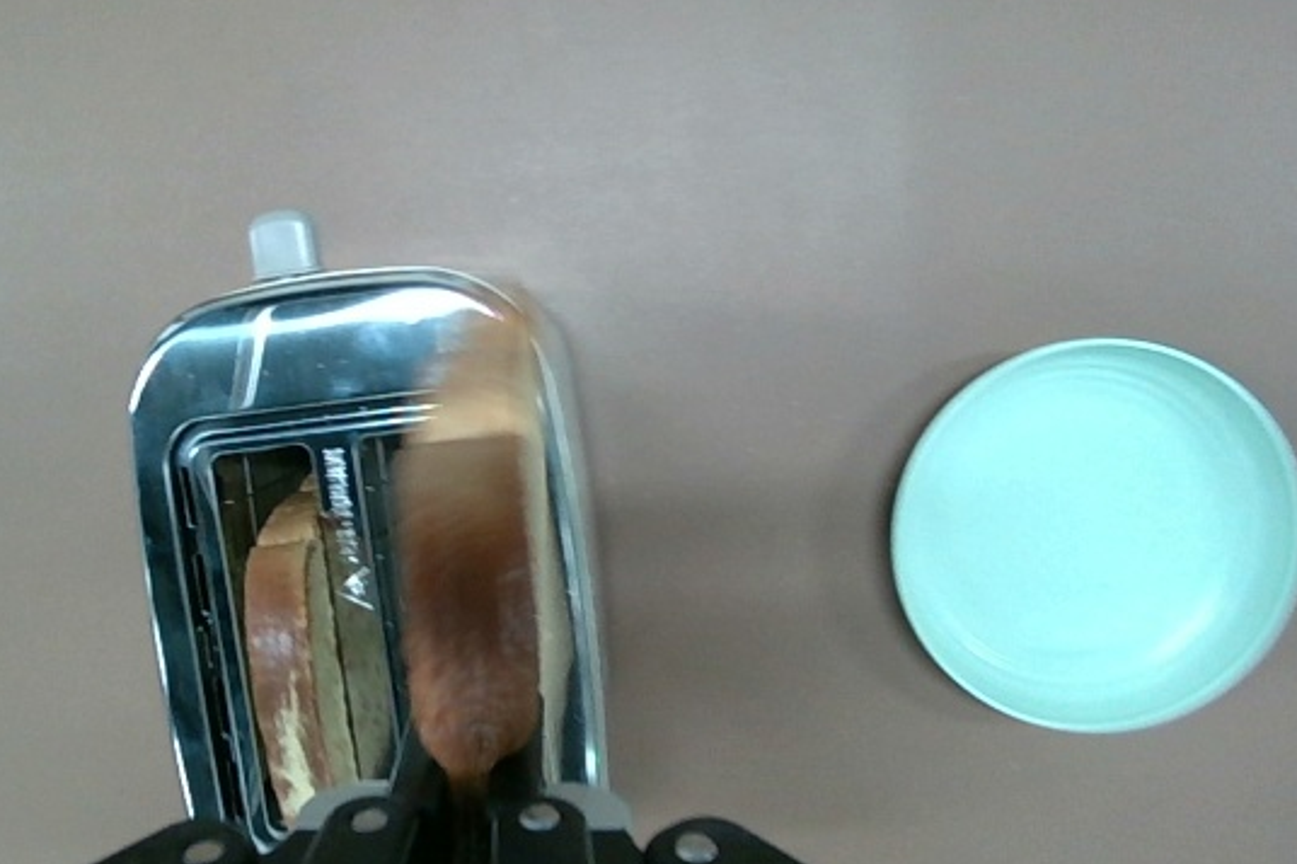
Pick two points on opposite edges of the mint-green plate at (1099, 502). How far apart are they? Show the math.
True size ≈ 19.9 cm
Edges: (1097, 340), (1097, 729)
Size in pixels = 729 − 340 = 389 px
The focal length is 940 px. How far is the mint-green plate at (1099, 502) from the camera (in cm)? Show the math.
Distance = focal length × true size ÷ size in pixels = 940 × 19.9 ÷ 389 = 48.1 cm
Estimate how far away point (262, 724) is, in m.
0.28
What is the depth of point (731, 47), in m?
0.47
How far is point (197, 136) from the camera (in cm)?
49.8
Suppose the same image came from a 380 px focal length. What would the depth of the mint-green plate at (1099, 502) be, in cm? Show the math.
Distance = focal length × true size ÷ size in pixels = 380 × 19.9 ÷ 389 = 19.4 cm
